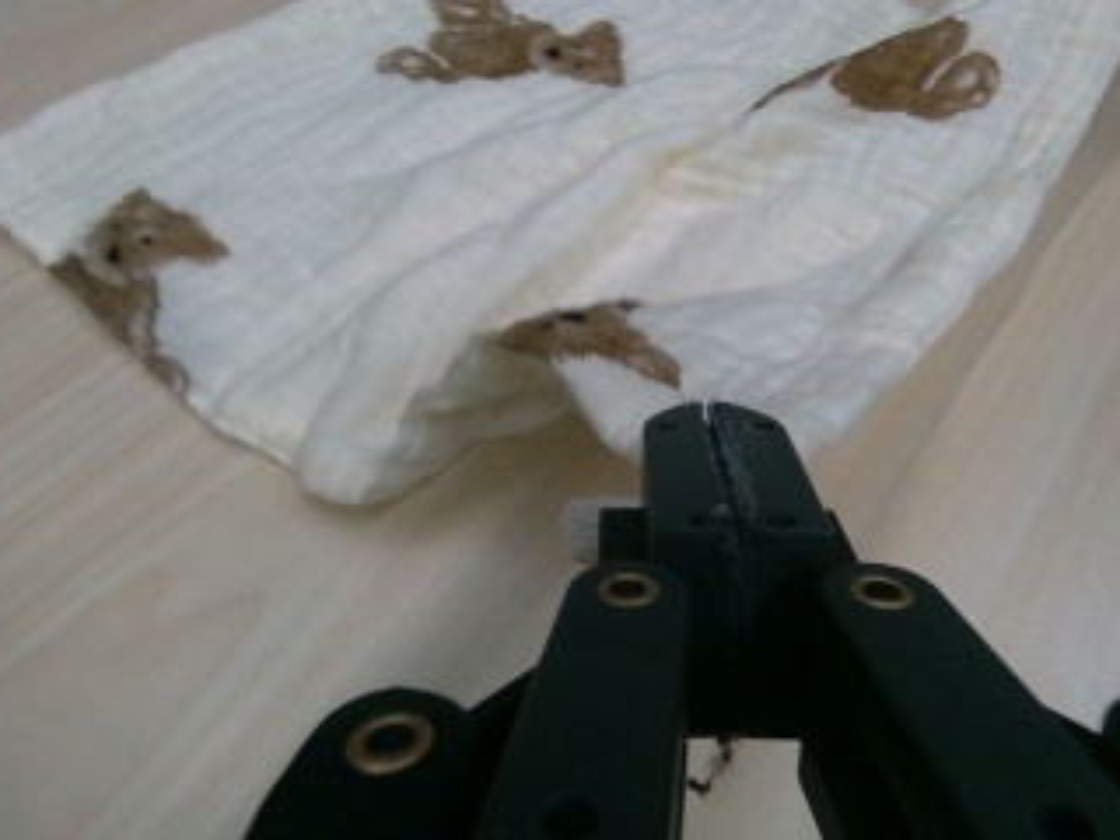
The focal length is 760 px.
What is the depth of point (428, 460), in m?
0.179
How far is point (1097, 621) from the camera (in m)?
0.175
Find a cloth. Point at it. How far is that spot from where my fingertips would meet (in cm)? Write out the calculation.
Where the fingertips would meet: pixel (705, 470), depth ~ 11.4 cm
Cloth: pixel (425, 222), depth ~ 22.2 cm
Forward = object depth - fingertip depth = 22.2 - 11.4 = 10.8 cm
Right of the fingertips ~ -7.3 cm
Down from the fingertips ~ -6.5 cm
Straight-line distance = sqrt(forward**2 + right**2 + down**2) = sqrt(10.8**2 + (-7.3)**2 + (-6.5)**2) = 14.6 cm
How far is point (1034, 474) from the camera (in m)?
0.192
